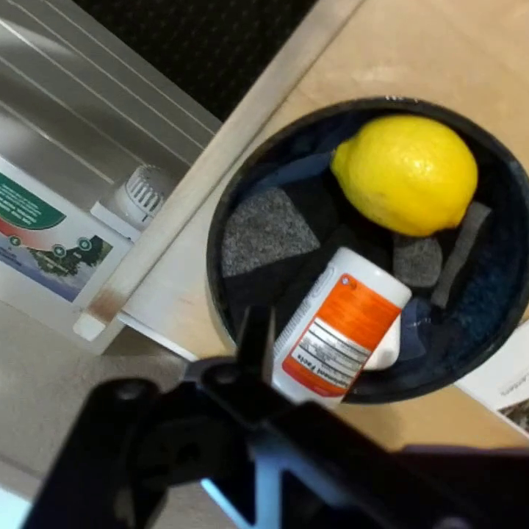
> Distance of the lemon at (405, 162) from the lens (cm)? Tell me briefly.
The estimated depth of the lemon at (405, 162) from the camera is 26.5 cm.
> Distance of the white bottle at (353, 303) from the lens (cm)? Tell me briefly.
The estimated depth of the white bottle at (353, 303) from the camera is 31.0 cm.
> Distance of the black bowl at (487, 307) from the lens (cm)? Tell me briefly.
The estimated depth of the black bowl at (487, 307) from the camera is 33.9 cm.
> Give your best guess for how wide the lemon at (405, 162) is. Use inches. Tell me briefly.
Measured across, the lemon at (405, 162) comes to 2.8 in.
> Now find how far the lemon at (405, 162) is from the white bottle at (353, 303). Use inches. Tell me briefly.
The estimated distance from the lemon at (405, 162) to the white bottle at (353, 303) is 3.5 in.
